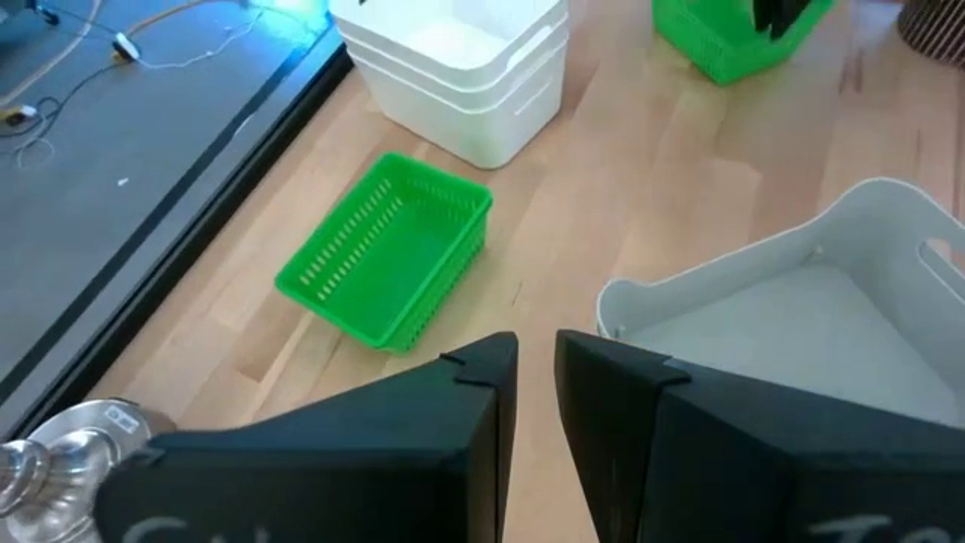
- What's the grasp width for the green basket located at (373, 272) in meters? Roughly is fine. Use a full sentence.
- The estimated width of the green basket located at (373, 272) is 0.12 m.
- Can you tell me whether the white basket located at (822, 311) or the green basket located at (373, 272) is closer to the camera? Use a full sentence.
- Between the green basket located at (373, 272) and the white basket located at (822, 311), the nearer to the camera turns out to be the white basket.
